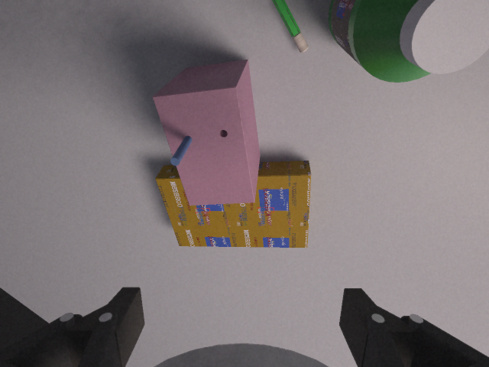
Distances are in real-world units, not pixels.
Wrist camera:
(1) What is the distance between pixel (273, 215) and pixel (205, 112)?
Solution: 154 millimetres
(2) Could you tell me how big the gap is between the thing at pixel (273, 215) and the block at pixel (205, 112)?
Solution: 6 millimetres
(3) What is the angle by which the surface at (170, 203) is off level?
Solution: 0°
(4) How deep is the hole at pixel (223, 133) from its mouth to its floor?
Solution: 7 millimetres
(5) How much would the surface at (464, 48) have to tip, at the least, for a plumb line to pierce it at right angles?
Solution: 0°
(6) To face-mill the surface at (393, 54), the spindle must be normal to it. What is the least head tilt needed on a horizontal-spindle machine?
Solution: 33°
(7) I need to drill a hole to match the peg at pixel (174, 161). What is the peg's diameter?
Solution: 6 millimetres
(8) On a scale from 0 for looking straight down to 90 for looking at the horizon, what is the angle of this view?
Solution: 36°
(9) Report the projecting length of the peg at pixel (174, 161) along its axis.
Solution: 30 millimetres
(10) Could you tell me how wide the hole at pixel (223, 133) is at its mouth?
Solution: 6 millimetres
